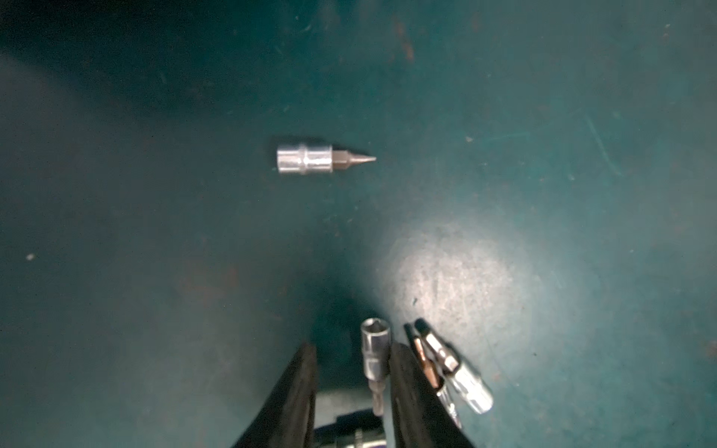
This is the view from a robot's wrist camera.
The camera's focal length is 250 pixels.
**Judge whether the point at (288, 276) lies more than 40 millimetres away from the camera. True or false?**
true

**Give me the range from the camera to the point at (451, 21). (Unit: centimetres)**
8.8

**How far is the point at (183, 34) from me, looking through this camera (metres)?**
0.085

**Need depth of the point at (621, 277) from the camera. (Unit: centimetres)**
9.9

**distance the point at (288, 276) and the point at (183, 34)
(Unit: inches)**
3.4

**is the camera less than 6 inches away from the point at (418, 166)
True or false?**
true

